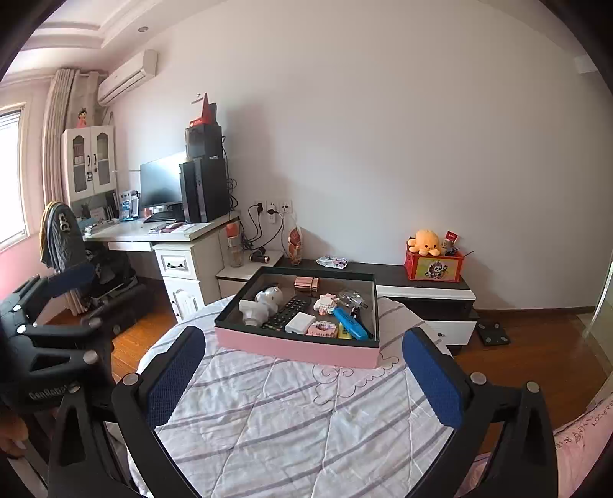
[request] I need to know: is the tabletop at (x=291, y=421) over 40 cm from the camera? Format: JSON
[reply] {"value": false}
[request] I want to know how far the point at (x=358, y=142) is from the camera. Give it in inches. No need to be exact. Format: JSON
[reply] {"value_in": 48}
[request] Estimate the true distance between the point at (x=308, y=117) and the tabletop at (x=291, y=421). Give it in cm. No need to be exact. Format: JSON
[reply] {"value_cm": 143}
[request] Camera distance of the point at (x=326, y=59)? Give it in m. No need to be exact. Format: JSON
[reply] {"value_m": 1.03}
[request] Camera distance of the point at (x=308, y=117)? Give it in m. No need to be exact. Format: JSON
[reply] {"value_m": 1.21}
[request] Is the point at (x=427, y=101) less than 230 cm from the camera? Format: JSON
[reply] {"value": true}
